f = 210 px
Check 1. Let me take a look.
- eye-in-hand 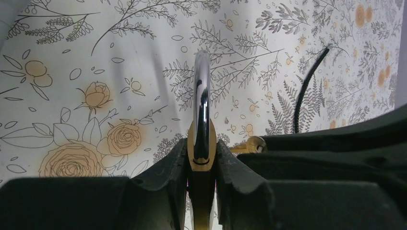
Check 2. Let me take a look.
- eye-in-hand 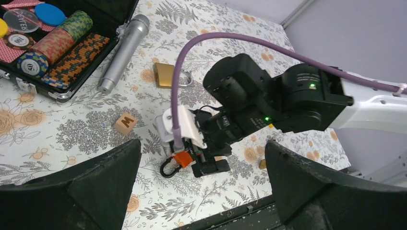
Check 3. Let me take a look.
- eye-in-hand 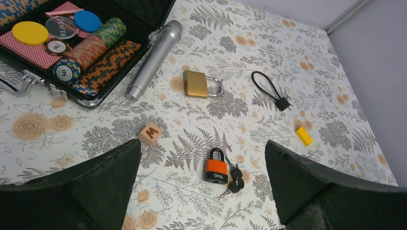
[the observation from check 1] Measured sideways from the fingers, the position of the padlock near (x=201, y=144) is 1 mm to the right.
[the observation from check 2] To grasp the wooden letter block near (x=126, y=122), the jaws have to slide left.
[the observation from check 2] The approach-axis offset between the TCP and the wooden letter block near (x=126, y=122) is 159 mm.
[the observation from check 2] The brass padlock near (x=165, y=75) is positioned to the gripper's left.
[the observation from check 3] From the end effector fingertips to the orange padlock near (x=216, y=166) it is 271 mm.
